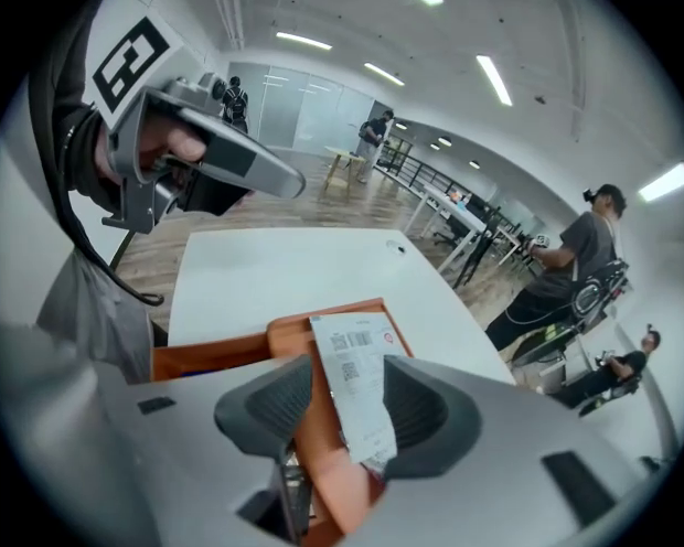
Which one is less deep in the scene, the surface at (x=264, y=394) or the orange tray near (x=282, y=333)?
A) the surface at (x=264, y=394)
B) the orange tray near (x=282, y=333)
A) the surface at (x=264, y=394)
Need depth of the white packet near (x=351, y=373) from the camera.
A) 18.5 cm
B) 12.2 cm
B) 12.2 cm
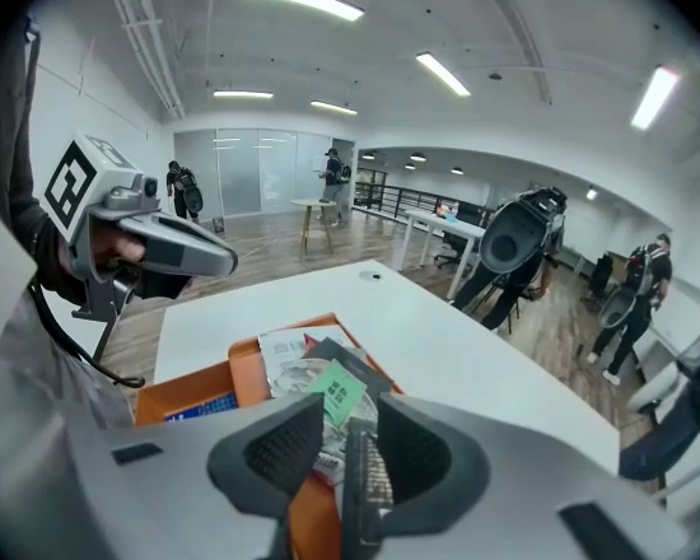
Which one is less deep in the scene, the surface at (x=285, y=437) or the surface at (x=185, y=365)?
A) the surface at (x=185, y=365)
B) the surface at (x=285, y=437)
B) the surface at (x=285, y=437)
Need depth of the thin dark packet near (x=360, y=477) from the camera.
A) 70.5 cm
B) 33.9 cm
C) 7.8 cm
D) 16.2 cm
C) 7.8 cm
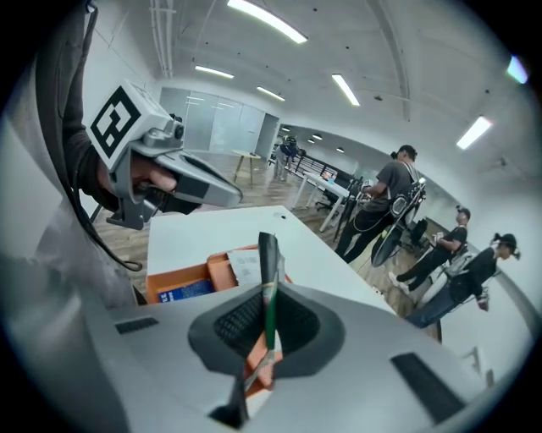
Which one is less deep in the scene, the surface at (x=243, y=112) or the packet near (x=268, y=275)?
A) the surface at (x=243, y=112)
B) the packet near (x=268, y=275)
B) the packet near (x=268, y=275)
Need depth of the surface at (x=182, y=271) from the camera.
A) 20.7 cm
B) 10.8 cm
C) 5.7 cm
A) 20.7 cm
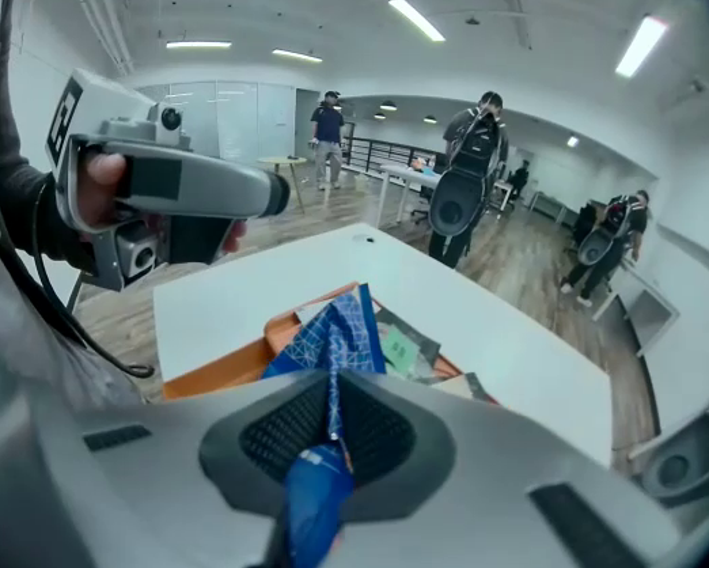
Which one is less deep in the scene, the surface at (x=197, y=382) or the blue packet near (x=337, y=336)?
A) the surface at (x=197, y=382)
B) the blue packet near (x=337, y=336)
B) the blue packet near (x=337, y=336)
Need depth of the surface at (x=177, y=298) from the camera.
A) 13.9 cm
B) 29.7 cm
B) 29.7 cm
